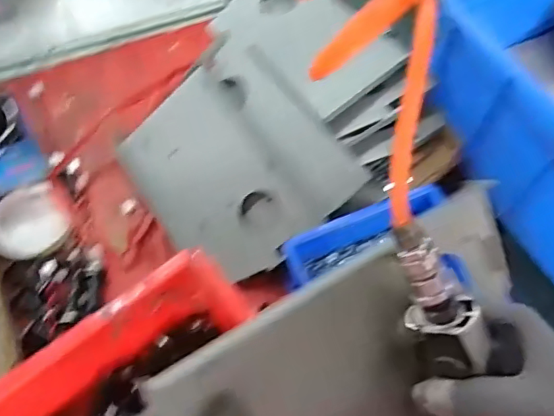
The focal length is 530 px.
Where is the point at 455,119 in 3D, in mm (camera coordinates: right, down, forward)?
(225, -112, 680)

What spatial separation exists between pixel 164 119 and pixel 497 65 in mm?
411

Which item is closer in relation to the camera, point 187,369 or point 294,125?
point 187,369

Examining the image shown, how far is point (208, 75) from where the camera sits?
690 millimetres

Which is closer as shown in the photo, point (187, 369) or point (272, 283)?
point (187, 369)

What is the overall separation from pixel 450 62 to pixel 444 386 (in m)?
0.455

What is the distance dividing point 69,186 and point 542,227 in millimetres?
600

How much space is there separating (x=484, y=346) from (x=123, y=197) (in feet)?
1.679

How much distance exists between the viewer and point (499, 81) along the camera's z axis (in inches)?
23.28

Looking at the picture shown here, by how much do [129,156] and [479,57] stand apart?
449 mm

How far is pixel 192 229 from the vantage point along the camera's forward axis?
66.0 cm

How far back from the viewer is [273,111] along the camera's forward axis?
659 millimetres

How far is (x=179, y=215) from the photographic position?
67.0 cm

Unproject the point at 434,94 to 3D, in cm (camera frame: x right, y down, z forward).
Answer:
(20.3, -14.7, 69.1)

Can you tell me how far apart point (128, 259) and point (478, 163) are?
461mm

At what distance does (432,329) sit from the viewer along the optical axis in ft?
0.981

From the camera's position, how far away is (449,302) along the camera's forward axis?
0.294 metres

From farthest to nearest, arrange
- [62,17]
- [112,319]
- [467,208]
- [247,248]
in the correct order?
[62,17], [247,248], [112,319], [467,208]

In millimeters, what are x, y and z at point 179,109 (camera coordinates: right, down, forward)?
(-132, -132, 698)

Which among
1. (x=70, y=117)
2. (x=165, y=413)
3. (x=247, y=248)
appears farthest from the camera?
(x=70, y=117)

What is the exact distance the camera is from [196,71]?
69.7 centimetres

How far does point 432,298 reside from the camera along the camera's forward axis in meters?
0.288

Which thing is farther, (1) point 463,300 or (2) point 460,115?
(2) point 460,115
